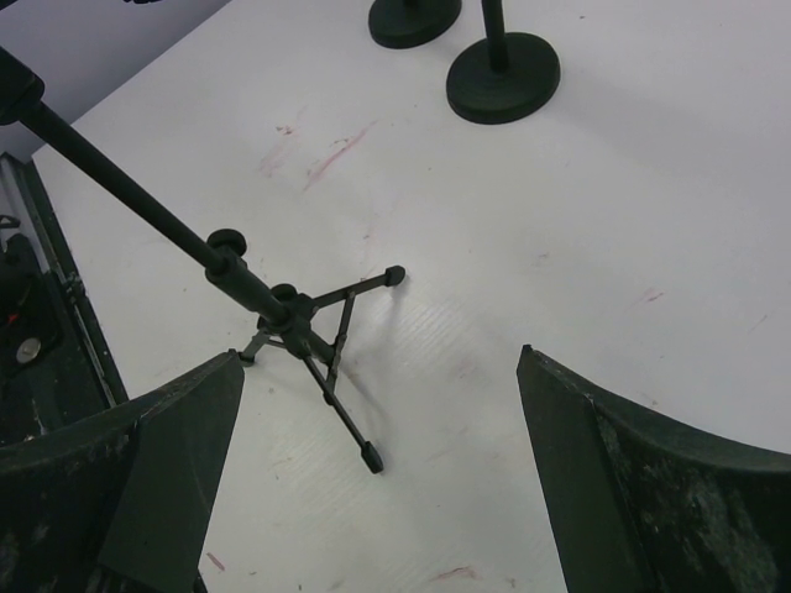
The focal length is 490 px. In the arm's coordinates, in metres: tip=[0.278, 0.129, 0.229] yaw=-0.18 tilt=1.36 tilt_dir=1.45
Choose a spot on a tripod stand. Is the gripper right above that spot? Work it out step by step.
Tripod stand: at (284, 311)
Where the gripper would land: (475, 468)
Offset right in the image ~ -0.099 m
Offset up in the image ~ 0.084 m
Image right, in the arm's axes = (cos(yaw), sin(yaw)) = (cos(-0.18), sin(-0.18)) = (0.984, -0.179)
Image up, in the arm's axes = (-sin(yaw), cos(yaw)) = (0.179, 0.984)
Move = offset right * image right + offset up * image up = -0.099 * (0.984, -0.179) + 0.084 * (0.179, 0.984) = (-0.082, 0.100) m
Goal = tip + move = (0.278, 0.129) + (-0.082, 0.100) = (0.196, 0.229) m
Distance to move = sqrt((-0.082)**2 + 0.100**2) = 0.129 m
Lined up (within 0.02 m)? 0.129 >= 0.02, so no
